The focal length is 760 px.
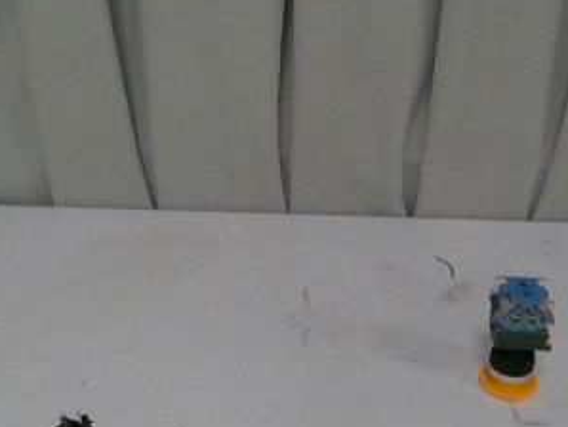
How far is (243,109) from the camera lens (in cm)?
64.8

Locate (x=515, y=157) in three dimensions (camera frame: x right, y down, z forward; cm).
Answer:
(20.1, -4.8, 65.5)

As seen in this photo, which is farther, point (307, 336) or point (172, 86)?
point (172, 86)

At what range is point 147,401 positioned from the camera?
0.485m

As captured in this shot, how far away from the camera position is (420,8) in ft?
1.942

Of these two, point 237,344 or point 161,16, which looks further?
point 161,16

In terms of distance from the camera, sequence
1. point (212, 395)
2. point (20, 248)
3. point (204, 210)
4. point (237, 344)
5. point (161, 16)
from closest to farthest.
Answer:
point (212, 395) < point (237, 344) < point (161, 16) < point (20, 248) < point (204, 210)

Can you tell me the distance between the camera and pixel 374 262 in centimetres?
63.6

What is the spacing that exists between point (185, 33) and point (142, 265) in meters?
0.190

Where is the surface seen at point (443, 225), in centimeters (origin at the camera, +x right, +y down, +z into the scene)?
(14.7, 1.2, 69.4)

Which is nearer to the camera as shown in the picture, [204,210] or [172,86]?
[172,86]

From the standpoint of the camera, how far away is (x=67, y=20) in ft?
2.004

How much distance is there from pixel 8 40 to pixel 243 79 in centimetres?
19.1

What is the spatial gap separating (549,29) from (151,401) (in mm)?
403

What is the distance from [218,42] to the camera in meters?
0.616

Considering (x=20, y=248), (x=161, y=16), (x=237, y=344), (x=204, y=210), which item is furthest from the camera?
(x=204, y=210)

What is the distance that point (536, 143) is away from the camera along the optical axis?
646mm

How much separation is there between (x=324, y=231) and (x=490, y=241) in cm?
14.8

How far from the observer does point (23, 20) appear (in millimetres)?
612

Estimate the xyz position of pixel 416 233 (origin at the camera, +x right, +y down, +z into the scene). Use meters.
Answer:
(0.119, 0.019, 0.680)

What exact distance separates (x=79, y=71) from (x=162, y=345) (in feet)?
0.802

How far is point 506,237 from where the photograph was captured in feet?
2.216

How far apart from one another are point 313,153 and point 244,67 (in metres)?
0.097
